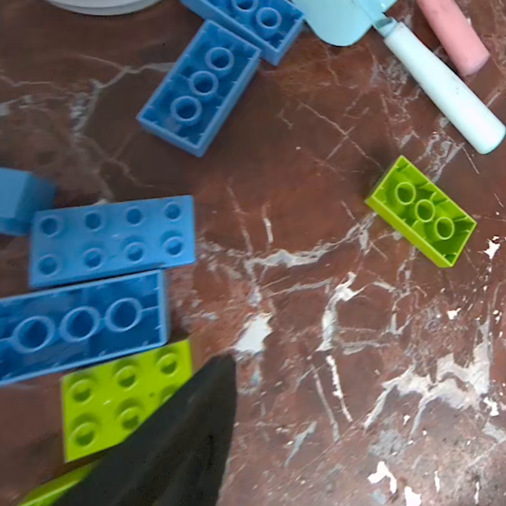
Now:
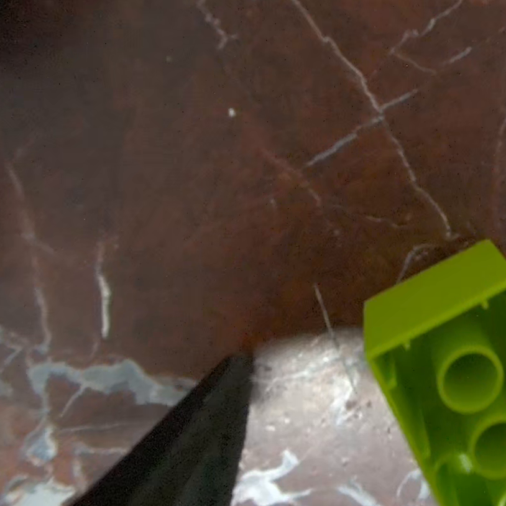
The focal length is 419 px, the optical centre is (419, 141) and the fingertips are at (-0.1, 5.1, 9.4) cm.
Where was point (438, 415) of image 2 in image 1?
[400, 210]
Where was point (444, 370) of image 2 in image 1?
[396, 192]
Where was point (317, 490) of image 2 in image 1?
[366, 286]
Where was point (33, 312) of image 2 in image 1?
[243, 239]
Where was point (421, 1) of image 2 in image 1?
[348, 97]
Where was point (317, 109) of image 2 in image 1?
[326, 139]
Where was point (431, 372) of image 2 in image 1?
[392, 195]
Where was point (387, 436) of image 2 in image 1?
[386, 255]
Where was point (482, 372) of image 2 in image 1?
[408, 191]
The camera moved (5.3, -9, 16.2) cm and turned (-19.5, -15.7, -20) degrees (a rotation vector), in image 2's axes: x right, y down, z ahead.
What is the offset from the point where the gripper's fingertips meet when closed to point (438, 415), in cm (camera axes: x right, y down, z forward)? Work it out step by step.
Match in image 1: (400, 210)
Lens distortion: small
Without the rotation = (400, 210) rotated by (19.5, 15.7, 20) degrees = (518, 78)
Shift in y = 78 - 415 = -337 px
Pixels from centre = 78 - 141 = -63 px
Depth = (focal length * move down - pixels from centre * move ahead) / shift = (419 * (-9) - (-63) * 16.2) / (-337) = (-3771 - (-1020.6)) / (-337) = -2750.4 / (-337) = 8.2 cm
Right of the camera ~ 0.4 cm
Down from the camera ~ 5.0 cm
Offset = (right, down, depth) - fingertips = (0.4, 5.0, 8.2) - (-0.1, 5.1, 9.4) = (0.5, -0.1, -1.2) cm
If I closed now, would that point be between the fingertips? yes
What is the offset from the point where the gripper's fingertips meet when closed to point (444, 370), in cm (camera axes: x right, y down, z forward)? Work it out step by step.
Match in image 1: (396, 192)
Lens distortion: small
Without the rotation = (396, 192) rotated by (19.5, 15.7, 20) degrees = (521, 59)
Shift in y = 59 - 370 = -311 px
Pixels from centre = 59 - 141 = -82 px
Depth = (focal length * move down - pixels from centre * move ahead) / shift = (419 * (-9) - (-82) * 16.2) / (-311) = (-3771 - (-1328.4)) / (-311) = -2442.6 / (-311) = 7.9 cm
Right of the camera ~ 0.5 cm
Down from the camera ~ 4.0 cm
Offset = (right, down, depth) - fingertips = (0.5, 4.0, 7.9) - (-0.1, 5.1, 9.4) = (0.6, -1.1, -1.5) cm
If I closed now, would that point be between the fingertips? maybe
